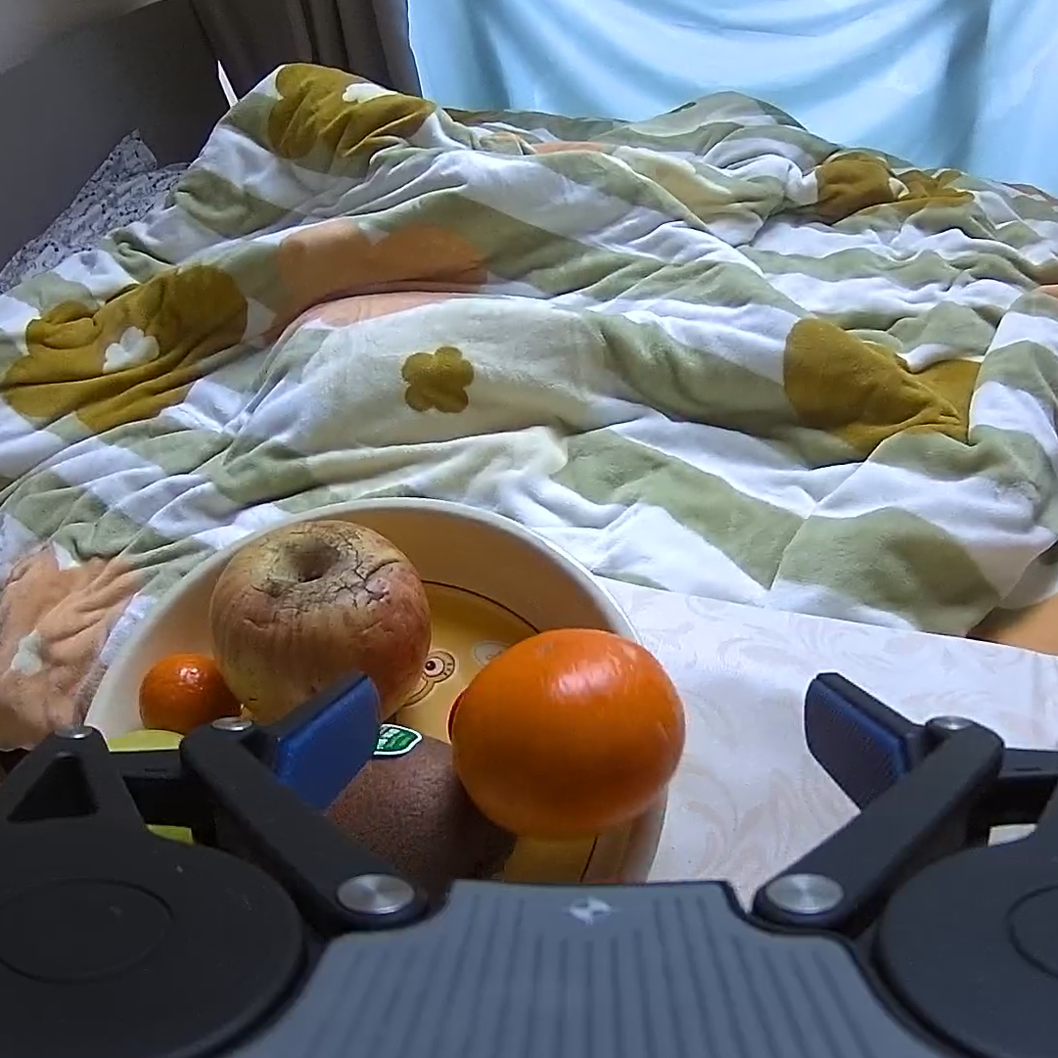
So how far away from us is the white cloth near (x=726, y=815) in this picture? 20.6 centimeters
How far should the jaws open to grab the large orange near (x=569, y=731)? 5.6 centimeters
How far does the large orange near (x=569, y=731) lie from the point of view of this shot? 15.7 centimeters
